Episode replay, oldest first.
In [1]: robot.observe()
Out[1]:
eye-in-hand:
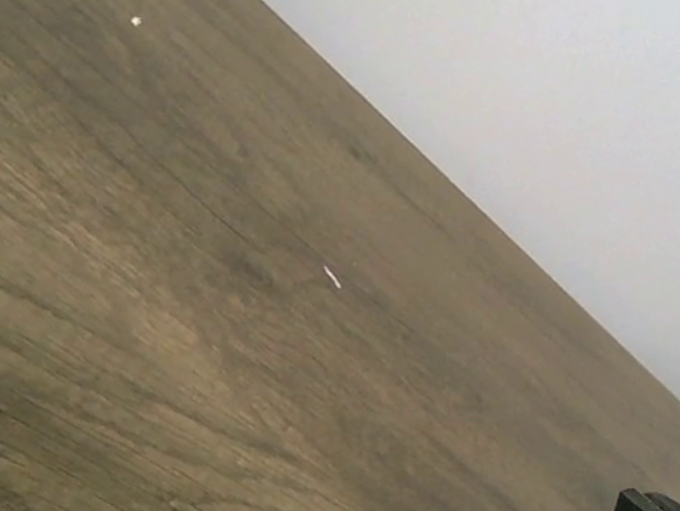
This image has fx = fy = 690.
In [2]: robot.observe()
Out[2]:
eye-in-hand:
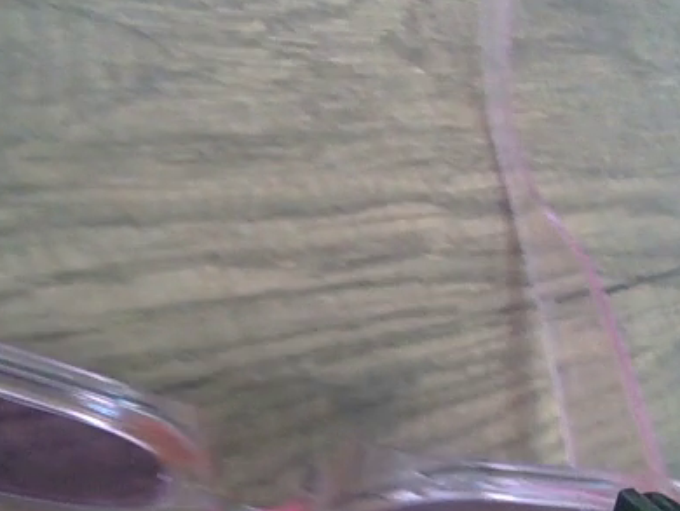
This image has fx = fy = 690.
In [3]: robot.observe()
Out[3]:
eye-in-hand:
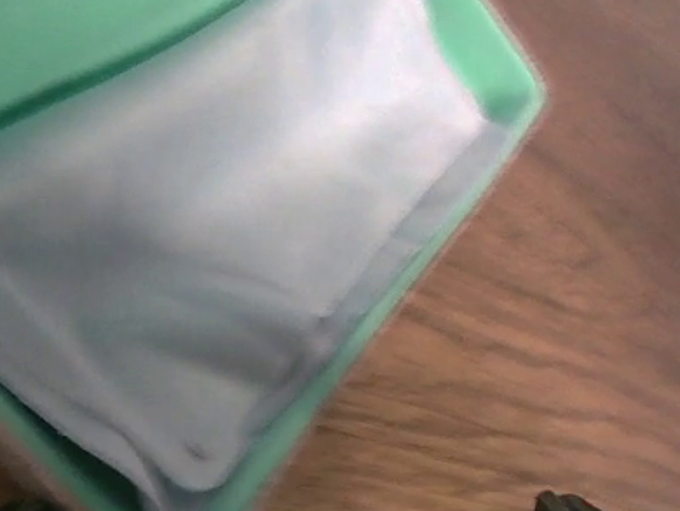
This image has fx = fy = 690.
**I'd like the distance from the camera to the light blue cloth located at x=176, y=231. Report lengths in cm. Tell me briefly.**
Looks like 11.2 cm.

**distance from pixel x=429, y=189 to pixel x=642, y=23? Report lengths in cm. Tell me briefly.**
18.6 cm or so.

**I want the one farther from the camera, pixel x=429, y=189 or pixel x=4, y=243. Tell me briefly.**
Pixel x=429, y=189, it's more distant.

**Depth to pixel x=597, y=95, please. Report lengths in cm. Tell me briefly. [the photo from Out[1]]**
Maybe 57.4 cm.

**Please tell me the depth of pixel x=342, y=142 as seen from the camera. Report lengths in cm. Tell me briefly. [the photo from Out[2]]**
Depth: 16.3 cm.

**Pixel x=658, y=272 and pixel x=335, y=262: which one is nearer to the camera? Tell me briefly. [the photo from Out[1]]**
Closer: pixel x=335, y=262

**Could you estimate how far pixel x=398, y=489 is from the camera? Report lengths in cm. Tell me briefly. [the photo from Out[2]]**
Looks like 13.0 cm.

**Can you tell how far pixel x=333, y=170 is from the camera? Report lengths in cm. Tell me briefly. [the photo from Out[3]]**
14.3 cm.

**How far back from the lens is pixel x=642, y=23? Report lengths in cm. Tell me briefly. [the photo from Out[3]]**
The camera is 29.1 cm from pixel x=642, y=23.

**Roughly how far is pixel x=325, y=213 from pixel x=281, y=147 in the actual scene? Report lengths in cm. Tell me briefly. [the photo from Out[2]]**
I'd say 1.8 cm.

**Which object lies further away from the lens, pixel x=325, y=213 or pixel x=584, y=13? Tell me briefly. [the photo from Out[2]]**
Pixel x=584, y=13, it's more distant.

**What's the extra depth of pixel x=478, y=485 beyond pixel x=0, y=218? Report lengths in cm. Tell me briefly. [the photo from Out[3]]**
By about 6.3 cm.

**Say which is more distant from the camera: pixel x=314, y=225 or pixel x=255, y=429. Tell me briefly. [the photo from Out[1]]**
Pixel x=314, y=225 is further away.

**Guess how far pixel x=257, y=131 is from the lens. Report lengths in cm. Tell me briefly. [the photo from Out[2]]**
Depth: 15.3 cm.

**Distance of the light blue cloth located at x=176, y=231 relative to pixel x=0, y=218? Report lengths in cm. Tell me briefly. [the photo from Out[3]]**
My estimate is 2.9 cm.

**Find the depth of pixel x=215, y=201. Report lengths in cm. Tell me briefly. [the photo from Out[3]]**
Maybe 11.9 cm.

